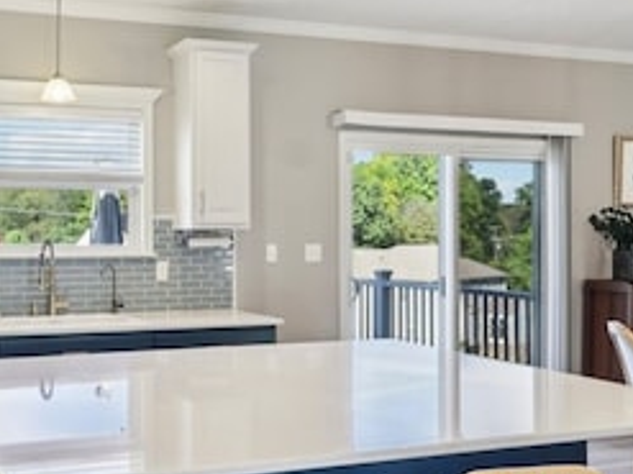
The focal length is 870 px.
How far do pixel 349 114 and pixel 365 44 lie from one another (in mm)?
511

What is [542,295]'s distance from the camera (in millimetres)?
6570

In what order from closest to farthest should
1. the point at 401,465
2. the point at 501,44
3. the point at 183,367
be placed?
1. the point at 401,465
2. the point at 183,367
3. the point at 501,44

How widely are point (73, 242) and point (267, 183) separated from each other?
1.28 m

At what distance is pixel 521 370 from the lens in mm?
2949

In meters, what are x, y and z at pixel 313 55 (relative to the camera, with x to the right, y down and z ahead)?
(-0.04, -1.15, 5.57)

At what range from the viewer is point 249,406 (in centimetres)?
227

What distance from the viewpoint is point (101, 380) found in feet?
8.34

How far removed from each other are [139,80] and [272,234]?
1257mm

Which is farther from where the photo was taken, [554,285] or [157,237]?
[554,285]

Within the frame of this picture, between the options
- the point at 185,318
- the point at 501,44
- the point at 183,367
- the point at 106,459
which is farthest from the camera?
the point at 501,44

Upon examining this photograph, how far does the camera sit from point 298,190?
552 centimetres

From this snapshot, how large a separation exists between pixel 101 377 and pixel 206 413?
570mm

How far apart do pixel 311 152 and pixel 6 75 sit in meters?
1.96

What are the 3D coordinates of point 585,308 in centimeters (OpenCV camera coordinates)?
(185, 51, 659)

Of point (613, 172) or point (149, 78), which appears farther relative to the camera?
point (613, 172)

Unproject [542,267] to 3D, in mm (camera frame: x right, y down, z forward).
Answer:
(1563, 221, 6604)

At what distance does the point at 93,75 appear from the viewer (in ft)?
15.9

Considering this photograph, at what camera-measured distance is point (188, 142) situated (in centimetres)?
488

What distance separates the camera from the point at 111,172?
4879 millimetres

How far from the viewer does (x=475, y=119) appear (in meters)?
6.11

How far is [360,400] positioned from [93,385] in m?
0.76

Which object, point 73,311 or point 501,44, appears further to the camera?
point 501,44
